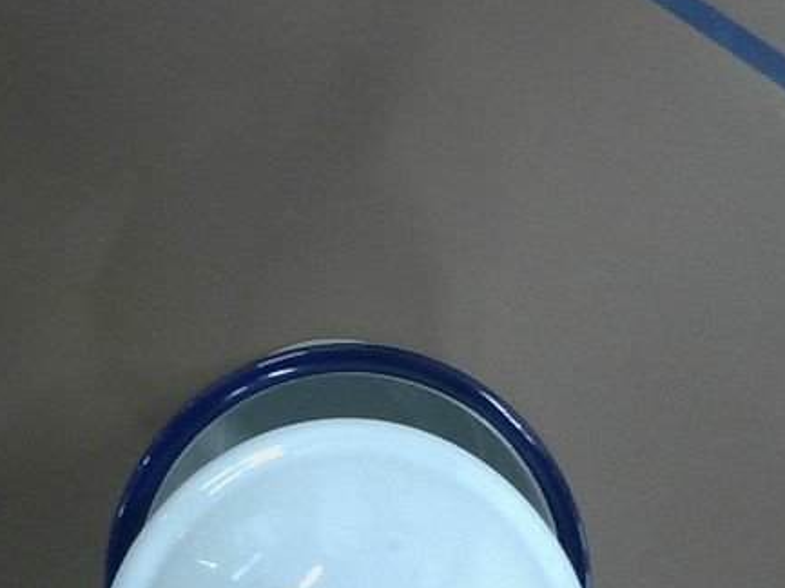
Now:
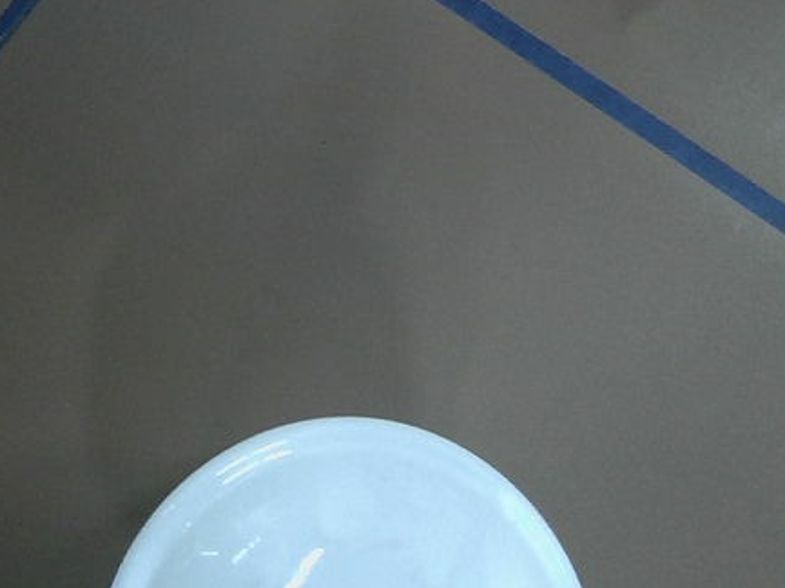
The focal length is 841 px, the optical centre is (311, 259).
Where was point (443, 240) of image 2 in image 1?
[469, 135]
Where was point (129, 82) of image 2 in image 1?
out of view
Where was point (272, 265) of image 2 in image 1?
[289, 165]
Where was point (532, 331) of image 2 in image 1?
[562, 229]
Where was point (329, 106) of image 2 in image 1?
out of view
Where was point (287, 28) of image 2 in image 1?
out of view
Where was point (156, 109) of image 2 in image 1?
[163, 0]
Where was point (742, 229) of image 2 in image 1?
out of view
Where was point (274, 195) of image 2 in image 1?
[289, 90]
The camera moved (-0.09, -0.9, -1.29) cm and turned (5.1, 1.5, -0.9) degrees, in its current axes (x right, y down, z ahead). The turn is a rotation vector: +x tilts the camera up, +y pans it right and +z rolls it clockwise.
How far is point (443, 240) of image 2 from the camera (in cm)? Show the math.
In image 1: (469, 135)
Lens distortion: small
Without the rotation = (469, 135) rotated by (-5.1, -1.5, 0.9) degrees = (446, 213)
Parallax in y = 213 - 240 = -27 px
Pixels from centre = 213 - 259 = -46 px
Depth = (focal length * move down - pixels from centre * move ahead) / parallax = (841 * (-0.9) - (-46) * (-1.29)) / (-27) = (-756.9 - 59.34) / (-27) = -816.24 / (-27) = 30.2 cm
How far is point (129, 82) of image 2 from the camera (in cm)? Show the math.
In image 1: out of view, so can't triangulate
Estimated depth ≈ 30.8 cm
